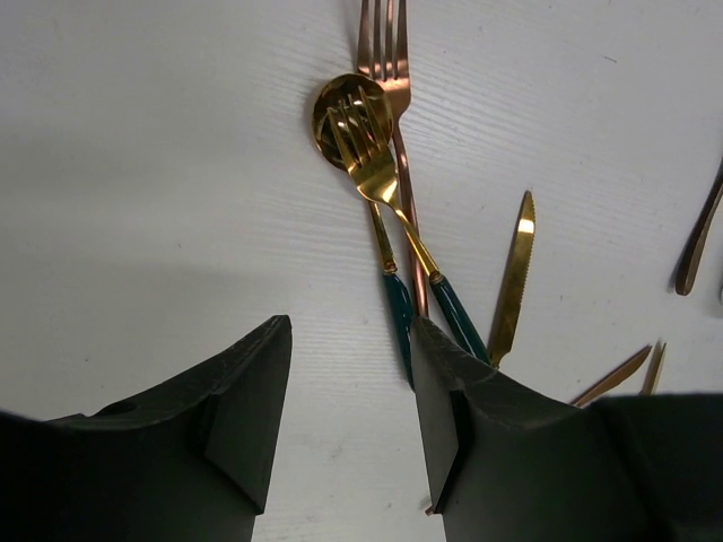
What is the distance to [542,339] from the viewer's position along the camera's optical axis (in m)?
0.302

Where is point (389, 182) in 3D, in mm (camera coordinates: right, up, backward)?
(12, 47, -218)

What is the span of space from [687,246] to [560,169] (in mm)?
136

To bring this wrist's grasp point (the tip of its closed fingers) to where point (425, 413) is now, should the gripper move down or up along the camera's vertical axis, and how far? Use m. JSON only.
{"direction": "down", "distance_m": 0.019}

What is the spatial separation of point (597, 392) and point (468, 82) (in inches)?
9.78

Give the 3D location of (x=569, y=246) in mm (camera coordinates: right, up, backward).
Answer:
(133, 20, -286)

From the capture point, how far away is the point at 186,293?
0.218 m

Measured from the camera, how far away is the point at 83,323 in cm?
20.7

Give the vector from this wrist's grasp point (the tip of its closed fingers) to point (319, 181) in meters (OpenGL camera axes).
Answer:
(-0.017, 0.065, -0.073)

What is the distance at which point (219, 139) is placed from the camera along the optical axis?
0.203 metres

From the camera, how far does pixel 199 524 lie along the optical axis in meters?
0.075

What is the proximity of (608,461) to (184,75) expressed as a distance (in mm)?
212

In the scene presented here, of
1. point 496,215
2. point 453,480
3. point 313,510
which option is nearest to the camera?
point 453,480

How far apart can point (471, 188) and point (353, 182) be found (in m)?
0.070

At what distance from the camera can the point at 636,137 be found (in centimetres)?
27.7

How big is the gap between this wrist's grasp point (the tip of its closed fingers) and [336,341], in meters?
0.105

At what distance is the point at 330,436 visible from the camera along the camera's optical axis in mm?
269

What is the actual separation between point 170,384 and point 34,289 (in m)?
0.154

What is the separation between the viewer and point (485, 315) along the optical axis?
280 millimetres

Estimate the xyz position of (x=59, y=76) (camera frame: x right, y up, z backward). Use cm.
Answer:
(-12.5, 8.2, -17.8)

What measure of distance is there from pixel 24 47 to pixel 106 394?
0.157m

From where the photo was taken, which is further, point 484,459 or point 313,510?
point 313,510

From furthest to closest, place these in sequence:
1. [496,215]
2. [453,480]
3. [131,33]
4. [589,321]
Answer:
[589,321] → [496,215] → [131,33] → [453,480]

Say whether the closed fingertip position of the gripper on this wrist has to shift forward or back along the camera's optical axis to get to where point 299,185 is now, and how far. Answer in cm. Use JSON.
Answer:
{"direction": "forward", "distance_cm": 7.1}

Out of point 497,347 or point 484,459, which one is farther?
point 497,347

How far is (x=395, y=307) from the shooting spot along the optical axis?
0.250 meters

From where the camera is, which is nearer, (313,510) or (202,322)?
(202,322)
